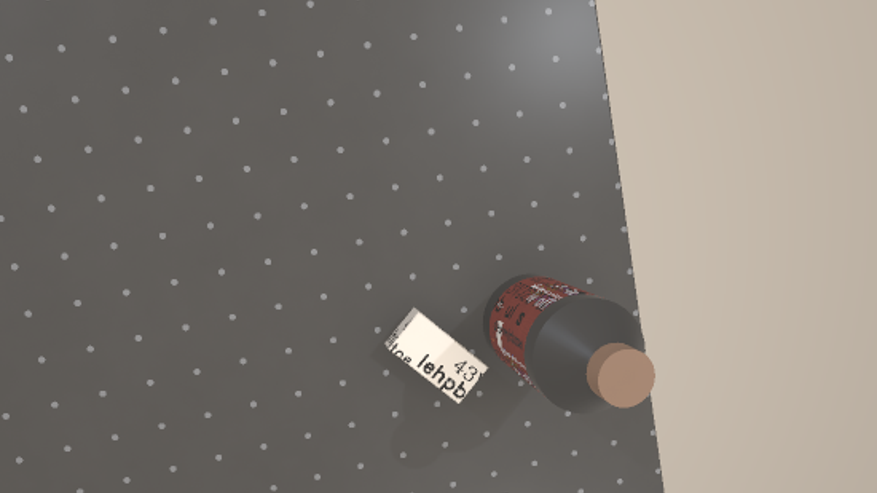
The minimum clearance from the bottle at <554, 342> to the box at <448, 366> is 1.0 cm.
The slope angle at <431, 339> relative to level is 0°.
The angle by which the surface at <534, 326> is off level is 88°.
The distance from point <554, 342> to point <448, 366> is 9.8 cm.
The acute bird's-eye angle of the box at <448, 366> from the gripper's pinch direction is 40°.
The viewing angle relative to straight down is 14°.
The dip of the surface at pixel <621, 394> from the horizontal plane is 0°.
